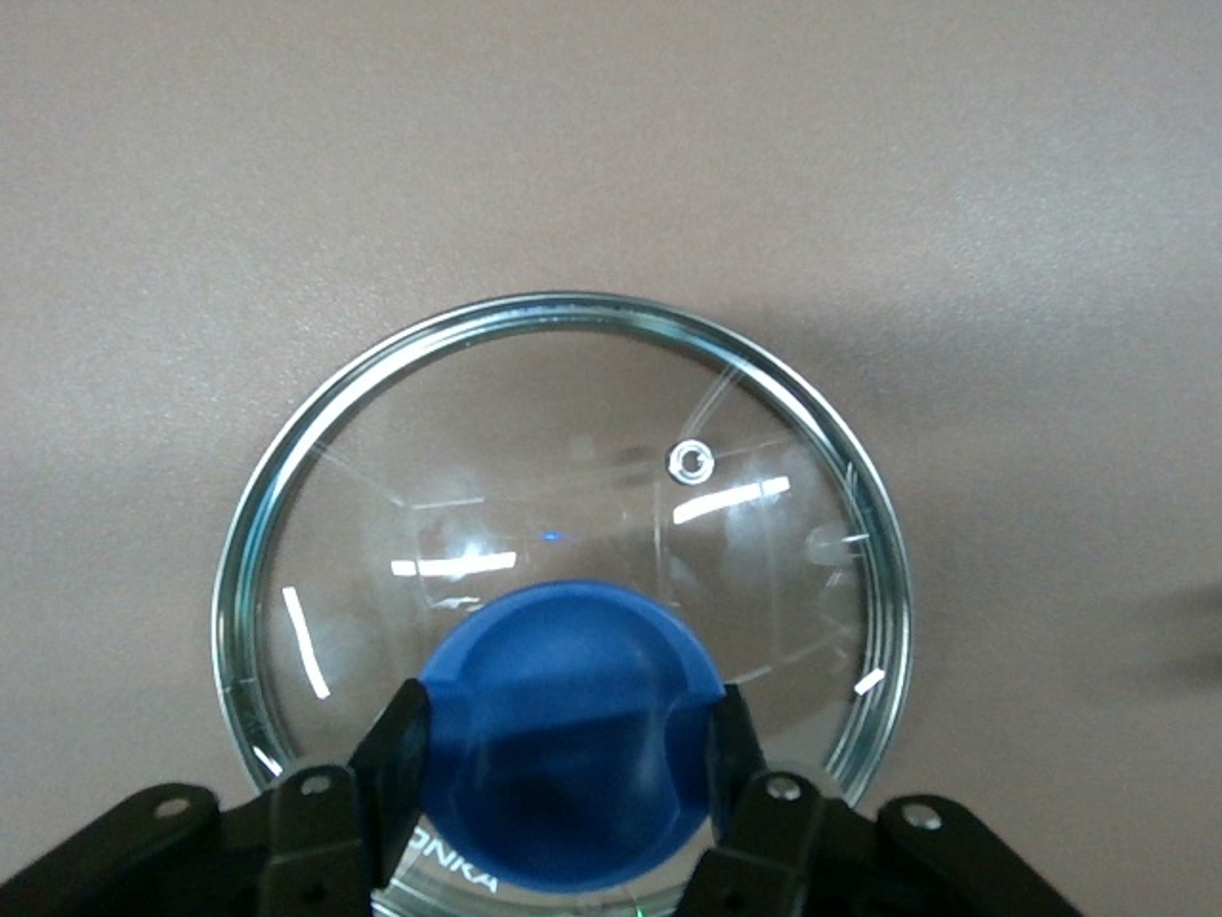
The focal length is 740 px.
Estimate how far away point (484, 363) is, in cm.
18.1
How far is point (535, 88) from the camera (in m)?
0.175
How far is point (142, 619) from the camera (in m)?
0.184
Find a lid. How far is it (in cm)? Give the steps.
Position in the image: (527, 440)
Edge pixels: (230, 533), (901, 553)
Span in pixels = √((901 − 230)² + (553 − 533)²) = 671 px
Actual span ≈ 16.8 cm
Depth = focal length × actual span / span in pixels = 740 × 16.8 / 671 = 18.5 cm
